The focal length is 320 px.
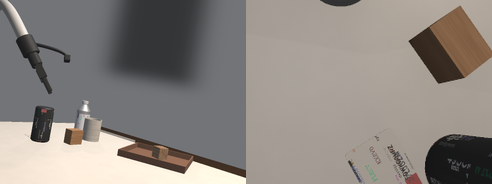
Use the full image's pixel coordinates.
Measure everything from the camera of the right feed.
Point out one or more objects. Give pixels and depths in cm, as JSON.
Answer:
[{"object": "block", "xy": [451, 47], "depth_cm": 28.5}]

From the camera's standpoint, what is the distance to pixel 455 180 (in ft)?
0.858

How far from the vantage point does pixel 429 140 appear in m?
0.330

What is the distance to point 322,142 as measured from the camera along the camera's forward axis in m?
0.304

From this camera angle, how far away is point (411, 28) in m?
0.335

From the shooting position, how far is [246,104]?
0.953 feet

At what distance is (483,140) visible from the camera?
26.7cm

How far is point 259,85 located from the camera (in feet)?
0.966

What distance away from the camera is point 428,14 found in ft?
1.117
